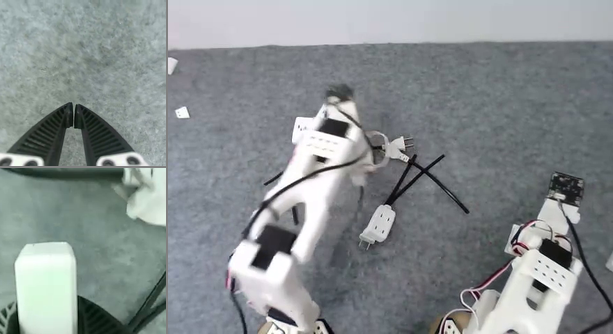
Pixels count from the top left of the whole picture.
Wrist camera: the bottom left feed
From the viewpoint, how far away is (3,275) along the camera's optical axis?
0.519 ft

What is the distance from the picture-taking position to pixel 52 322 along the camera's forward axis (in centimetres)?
10.5

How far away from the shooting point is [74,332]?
10.8 centimetres

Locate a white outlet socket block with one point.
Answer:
(45, 274)

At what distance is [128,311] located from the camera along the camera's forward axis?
17.4 cm

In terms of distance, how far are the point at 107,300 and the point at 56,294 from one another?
0.074 m

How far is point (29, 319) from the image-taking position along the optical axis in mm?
104

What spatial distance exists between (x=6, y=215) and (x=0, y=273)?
3.3 centimetres

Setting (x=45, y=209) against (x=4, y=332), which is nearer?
(x=4, y=332)

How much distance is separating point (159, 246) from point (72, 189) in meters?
0.055

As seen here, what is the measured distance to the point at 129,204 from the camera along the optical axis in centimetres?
14.8

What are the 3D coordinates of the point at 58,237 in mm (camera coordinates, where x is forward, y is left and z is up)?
(152, 13, 7)

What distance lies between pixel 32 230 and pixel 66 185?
1.14 inches

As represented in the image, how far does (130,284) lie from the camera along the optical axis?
168mm

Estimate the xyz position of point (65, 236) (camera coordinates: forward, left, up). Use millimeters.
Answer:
(153, 9, 8)

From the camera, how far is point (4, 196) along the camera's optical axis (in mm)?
141
